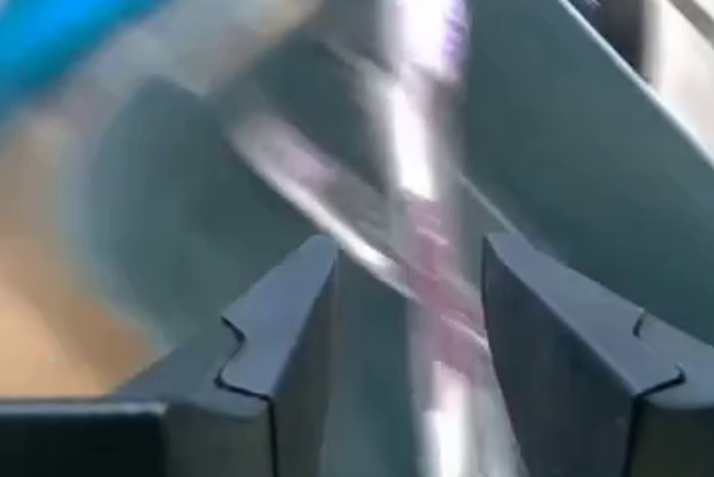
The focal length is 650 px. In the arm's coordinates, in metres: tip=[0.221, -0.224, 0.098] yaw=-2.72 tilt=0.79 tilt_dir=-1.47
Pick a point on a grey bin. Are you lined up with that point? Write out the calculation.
Grey bin: at (645, 186)
Where the gripper would land, going straight down: (289, 323)
Error right in the picture ≈ 0.101 m
Error up in the picture ≈ 0.040 m
Picture right, in the arm's axes = (cos(yaw), sin(yaw)) = (cos(-2.72), sin(-2.72)) = (-0.912, -0.409)
Picture up, in the arm's axes = (-sin(yaw), cos(yaw)) = (0.409, -0.912)
Move = error right · picture right + error up · picture up = 0.101 · (-0.912, -0.409) + 0.040 · (0.409, -0.912) = (-0.076, -0.078) m
Target = tip + move = (0.221, -0.224) + (-0.076, -0.078) = (0.145, -0.302) m
Length of the move = √((-0.076)² + (-0.078)²) = 0.109 m
Lined up (within 0.02 m)? 0.109 ≥ 0.02, so no
